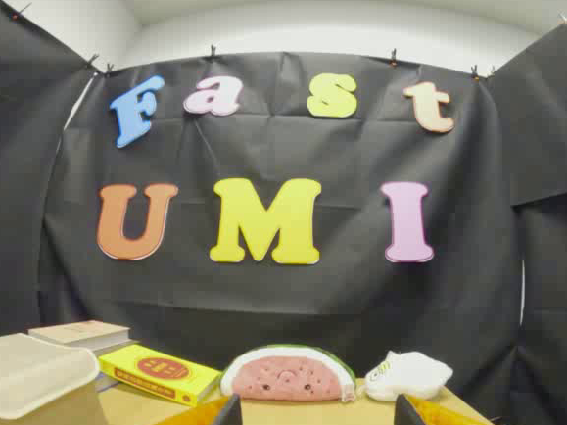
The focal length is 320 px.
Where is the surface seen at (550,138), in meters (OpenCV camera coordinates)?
(0.841, -0.327, 0.725)

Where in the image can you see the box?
[14,397]

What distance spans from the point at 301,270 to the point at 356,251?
7.51 inches

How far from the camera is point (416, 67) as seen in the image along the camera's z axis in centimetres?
117.8

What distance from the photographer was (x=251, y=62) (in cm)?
124.1

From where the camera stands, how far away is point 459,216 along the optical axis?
961mm

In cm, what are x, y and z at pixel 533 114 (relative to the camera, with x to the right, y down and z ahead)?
(85.2, -45.6, 80.9)

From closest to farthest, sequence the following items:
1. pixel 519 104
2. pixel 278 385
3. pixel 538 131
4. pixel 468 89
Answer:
pixel 278 385, pixel 538 131, pixel 519 104, pixel 468 89

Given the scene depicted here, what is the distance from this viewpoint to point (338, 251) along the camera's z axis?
980 millimetres

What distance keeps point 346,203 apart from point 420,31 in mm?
1197

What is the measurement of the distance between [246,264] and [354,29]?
1.375 m

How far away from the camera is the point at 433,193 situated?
0.988 meters

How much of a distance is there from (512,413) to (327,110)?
1.432 meters

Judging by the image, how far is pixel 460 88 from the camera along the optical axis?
1108mm

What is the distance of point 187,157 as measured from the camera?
113.6cm

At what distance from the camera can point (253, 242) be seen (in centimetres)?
101.3

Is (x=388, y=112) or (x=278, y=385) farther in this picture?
(x=388, y=112)

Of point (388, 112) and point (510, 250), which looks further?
point (388, 112)
